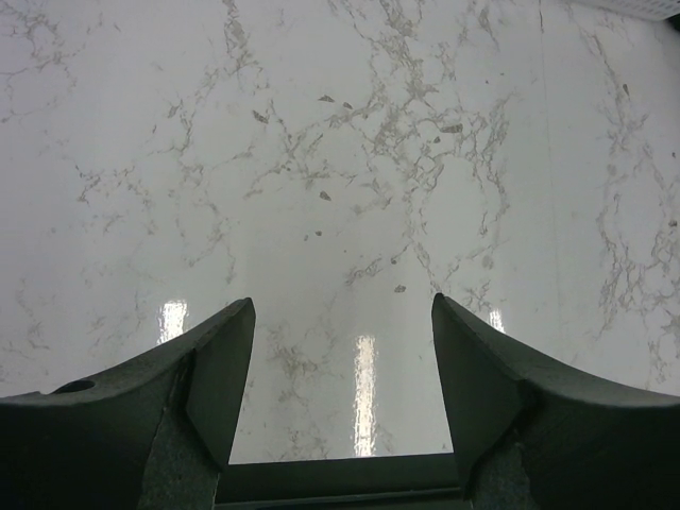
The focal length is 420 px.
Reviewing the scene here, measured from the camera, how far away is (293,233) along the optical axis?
13.79 inches

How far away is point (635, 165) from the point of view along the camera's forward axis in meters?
0.46

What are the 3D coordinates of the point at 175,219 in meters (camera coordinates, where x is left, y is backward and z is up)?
(0.135, -0.328, 0.029)

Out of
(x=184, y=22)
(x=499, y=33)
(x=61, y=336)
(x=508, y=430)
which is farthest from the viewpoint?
(x=499, y=33)

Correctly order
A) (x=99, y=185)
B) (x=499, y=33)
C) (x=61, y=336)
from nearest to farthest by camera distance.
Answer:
(x=61, y=336) < (x=99, y=185) < (x=499, y=33)

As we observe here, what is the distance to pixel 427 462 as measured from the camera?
350 millimetres

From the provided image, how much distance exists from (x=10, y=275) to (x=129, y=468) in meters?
0.31

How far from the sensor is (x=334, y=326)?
34.7 centimetres

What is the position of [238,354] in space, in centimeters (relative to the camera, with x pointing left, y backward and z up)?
(3.3, -12.8, -3.0)

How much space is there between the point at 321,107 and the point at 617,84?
0.35m

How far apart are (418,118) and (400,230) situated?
0.11 meters

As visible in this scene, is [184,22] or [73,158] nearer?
[73,158]

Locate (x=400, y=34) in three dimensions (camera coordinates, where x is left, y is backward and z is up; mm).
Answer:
(-53, -407, 219)

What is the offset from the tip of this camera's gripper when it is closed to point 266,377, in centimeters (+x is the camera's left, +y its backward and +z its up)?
(6.1, -17.8, -7.7)

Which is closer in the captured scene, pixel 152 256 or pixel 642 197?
pixel 152 256

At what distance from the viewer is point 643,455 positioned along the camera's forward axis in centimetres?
4.9

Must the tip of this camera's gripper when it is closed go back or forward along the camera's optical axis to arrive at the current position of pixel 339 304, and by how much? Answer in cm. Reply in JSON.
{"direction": "forward", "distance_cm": 20.2}

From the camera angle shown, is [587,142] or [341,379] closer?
[341,379]

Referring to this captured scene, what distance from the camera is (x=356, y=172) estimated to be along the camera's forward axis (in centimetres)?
37.3

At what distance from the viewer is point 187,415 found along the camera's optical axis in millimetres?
88

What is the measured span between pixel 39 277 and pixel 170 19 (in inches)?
9.27

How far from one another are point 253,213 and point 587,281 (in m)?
0.34

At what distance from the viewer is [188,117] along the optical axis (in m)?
0.34

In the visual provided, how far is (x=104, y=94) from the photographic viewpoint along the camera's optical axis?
32.9 centimetres

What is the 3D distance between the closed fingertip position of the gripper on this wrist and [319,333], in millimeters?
200

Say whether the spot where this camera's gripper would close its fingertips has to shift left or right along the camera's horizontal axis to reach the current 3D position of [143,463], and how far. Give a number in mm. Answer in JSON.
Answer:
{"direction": "left", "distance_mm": 33}

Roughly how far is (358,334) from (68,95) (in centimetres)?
29.9
